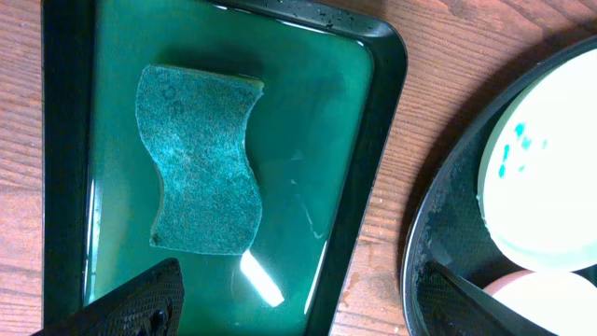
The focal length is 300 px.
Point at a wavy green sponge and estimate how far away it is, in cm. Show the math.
Pixel: (199, 163)
Endpoints: (197, 253), (199, 70)
Span in pixels = sqrt((199 - 197)^2 + (253 - 70)^2) = 183 px
Actual span: about 11.5 cm
Distance = focal length * actual span / span in pixels = 300 * 11.5 / 183 = 18.9 cm
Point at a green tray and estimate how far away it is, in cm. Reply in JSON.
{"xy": [317, 121], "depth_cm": 21.3}
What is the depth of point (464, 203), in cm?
24.6
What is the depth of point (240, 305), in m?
0.24
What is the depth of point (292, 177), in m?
0.22
